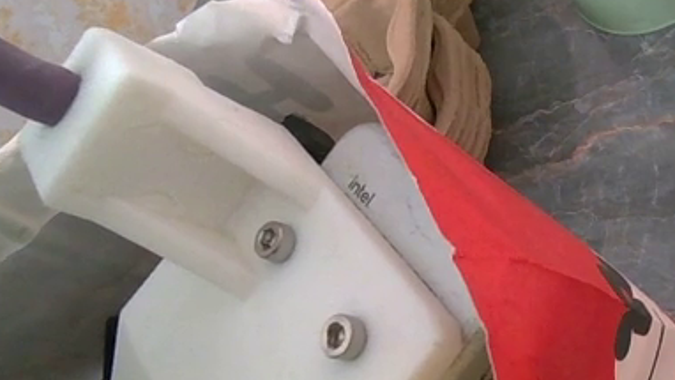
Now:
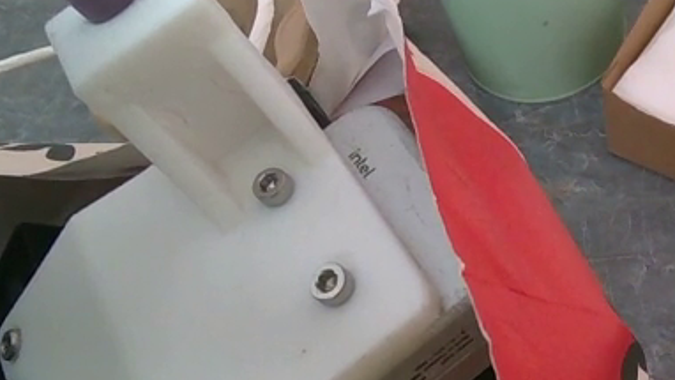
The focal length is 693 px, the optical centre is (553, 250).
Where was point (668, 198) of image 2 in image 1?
out of view
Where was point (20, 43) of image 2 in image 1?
hidden
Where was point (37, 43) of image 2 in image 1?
hidden
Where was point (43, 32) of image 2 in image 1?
hidden
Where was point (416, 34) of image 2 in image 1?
out of view
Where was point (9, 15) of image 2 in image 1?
hidden
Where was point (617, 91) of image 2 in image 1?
out of view
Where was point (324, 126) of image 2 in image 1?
moved
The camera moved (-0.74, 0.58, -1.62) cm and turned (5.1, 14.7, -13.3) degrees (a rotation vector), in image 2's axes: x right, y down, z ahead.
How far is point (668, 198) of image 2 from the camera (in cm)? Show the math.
In image 1: out of view, so can't triangulate
Estimated depth ≈ 37.6 cm
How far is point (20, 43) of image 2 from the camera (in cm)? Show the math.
In image 1: hidden, so can't triangulate
Estimated depth ≈ 51.0 cm
